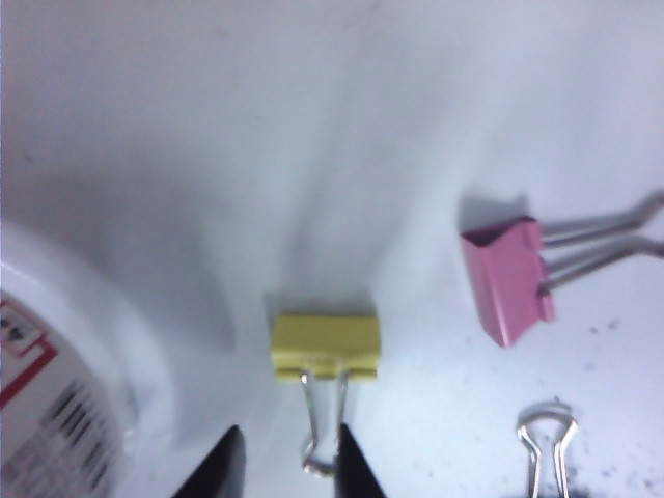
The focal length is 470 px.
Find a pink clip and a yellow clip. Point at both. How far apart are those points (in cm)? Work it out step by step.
Pink clip: pixel (505, 265), depth ≈ 10.7 cm
Yellow clip: pixel (326, 347), depth ≈ 11.0 cm
Gap in the image plane ≈ 4.5 cm
Depth gap = 11.0 - 10.7 = 0.3 cm
Distance = sqrt(gap in the image plane^2 + depth gap^2) = sqrt(4.5^2 + 0.3^2) = 4.5 cm
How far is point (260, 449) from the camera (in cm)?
13.6
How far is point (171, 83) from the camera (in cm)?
10.0
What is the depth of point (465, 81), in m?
0.101
